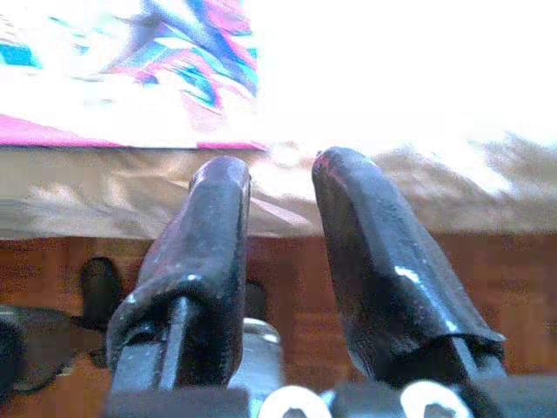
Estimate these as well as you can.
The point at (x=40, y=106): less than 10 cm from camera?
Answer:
no
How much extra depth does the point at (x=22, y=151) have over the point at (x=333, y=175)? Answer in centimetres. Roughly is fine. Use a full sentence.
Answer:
The front-to-back separation from the point at (x=333, y=175) back to the point at (x=22, y=151) is 17 cm.
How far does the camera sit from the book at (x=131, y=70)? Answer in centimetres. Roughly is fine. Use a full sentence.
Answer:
Looking through the camera, the book at (x=131, y=70) is about 23 cm away.
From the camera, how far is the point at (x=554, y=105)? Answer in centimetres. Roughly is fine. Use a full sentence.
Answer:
Looking through the camera, the point at (x=554, y=105) is about 25 cm away.
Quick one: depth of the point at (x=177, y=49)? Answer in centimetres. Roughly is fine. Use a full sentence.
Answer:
Seen from the camera, the point at (x=177, y=49) lies at a depth of 23 cm.
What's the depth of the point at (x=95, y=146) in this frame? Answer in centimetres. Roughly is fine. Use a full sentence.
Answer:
Seen from the camera, the point at (x=95, y=146) lies at a depth of 25 cm.
